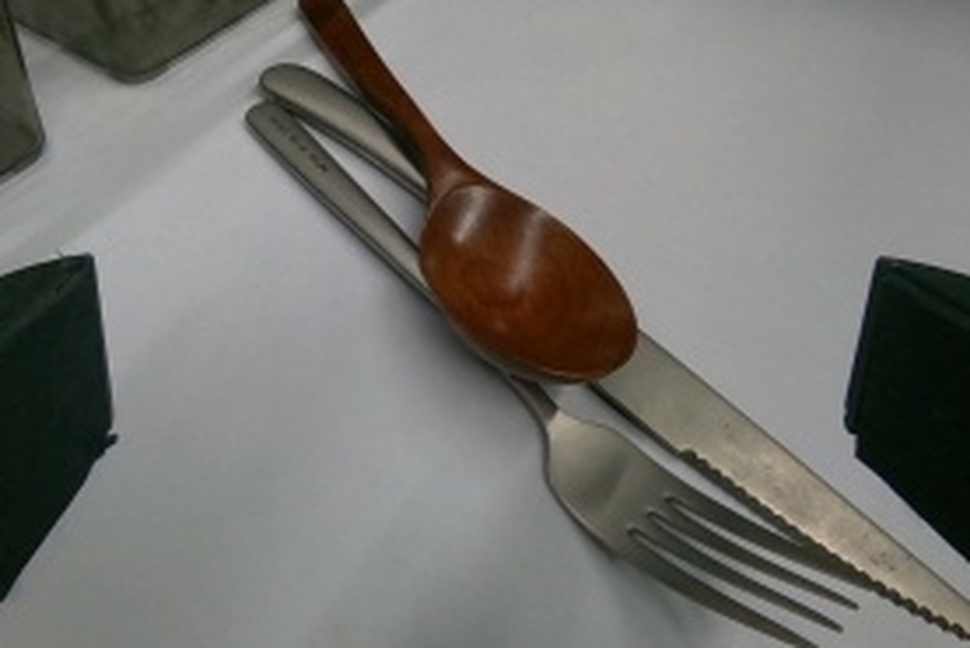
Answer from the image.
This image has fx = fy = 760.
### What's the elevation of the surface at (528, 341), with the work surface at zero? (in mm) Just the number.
22

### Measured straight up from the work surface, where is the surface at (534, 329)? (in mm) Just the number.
22

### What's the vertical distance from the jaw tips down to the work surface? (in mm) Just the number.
68

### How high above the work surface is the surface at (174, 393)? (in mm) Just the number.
0

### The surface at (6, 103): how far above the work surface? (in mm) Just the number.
21

